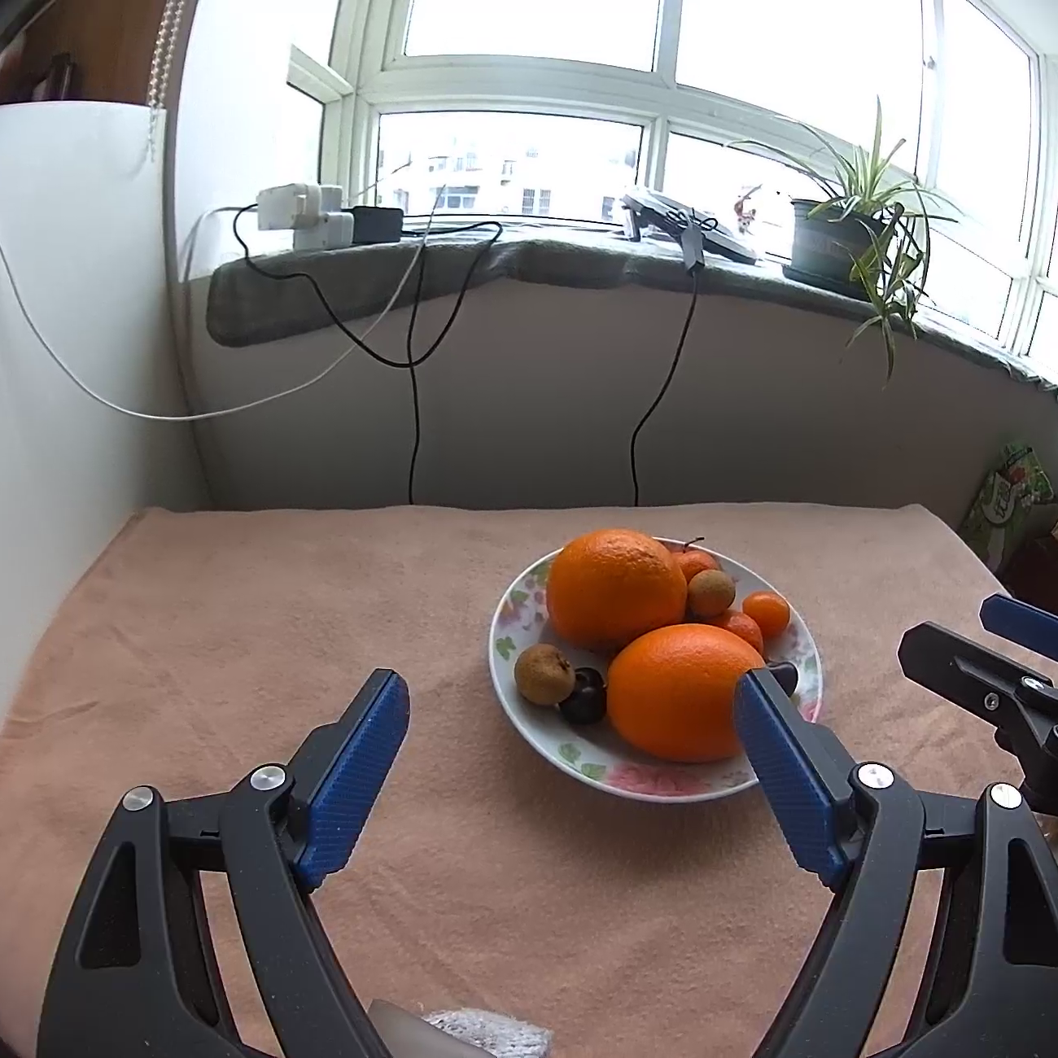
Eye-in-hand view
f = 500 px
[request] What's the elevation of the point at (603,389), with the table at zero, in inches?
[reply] 2.1
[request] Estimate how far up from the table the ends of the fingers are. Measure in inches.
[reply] 4.4
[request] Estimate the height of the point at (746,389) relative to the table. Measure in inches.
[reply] 2.5
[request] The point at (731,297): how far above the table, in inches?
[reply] 6.4
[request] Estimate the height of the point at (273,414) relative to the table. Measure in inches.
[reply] 1.2
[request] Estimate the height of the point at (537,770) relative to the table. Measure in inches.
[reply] 0.0
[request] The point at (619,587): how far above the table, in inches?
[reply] 2.6
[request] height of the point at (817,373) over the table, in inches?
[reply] 3.7
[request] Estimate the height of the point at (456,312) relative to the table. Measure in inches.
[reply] 5.1
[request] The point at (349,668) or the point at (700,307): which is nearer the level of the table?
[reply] point at (349,668)
